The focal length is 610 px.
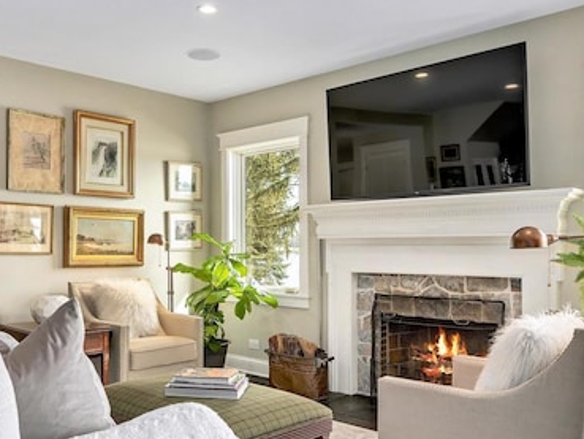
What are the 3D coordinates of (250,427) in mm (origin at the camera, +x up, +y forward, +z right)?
(-834, 2408, -168)

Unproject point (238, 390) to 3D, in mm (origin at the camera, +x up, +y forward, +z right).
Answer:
(-754, 2641, -240)

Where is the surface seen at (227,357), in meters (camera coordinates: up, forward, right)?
(-1.22, 5.31, -0.58)

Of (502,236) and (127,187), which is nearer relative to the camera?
(502,236)

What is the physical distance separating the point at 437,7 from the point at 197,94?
2.46m

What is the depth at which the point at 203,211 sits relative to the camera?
5.59 meters

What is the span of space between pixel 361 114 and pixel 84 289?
2.39m

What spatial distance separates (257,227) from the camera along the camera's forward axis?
17.7 feet

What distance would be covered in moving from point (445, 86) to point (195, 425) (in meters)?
3.12

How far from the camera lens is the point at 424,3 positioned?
11.6 feet

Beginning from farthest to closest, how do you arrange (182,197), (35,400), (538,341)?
1. (182,197)
2. (538,341)
3. (35,400)

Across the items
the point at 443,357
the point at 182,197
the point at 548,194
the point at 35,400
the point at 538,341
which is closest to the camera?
the point at 35,400

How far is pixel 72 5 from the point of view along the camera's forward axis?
3.37m

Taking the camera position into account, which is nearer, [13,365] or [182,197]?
[13,365]

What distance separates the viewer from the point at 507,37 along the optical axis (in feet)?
12.9

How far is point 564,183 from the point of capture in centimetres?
371

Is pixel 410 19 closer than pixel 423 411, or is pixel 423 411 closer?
pixel 423 411

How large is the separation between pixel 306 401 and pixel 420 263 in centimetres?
179

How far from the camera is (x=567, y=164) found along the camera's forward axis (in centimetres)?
371

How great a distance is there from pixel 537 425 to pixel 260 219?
3660 millimetres

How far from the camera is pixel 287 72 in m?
4.77

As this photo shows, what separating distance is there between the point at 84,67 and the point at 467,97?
2.75 metres

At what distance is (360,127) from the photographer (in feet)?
14.6
